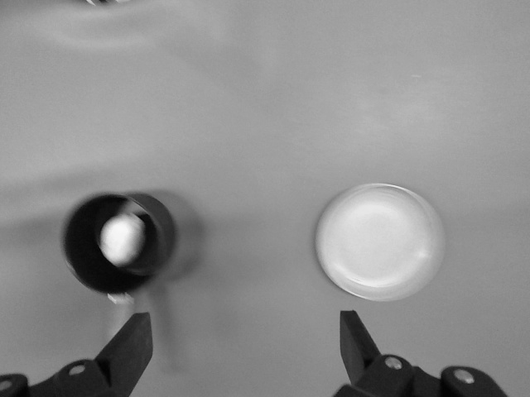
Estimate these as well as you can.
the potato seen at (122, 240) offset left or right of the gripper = left: 0.23 meters
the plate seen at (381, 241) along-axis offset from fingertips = 0.38 meters
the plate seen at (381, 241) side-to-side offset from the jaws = right: 0.21 meters
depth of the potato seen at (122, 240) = 0.54 meters
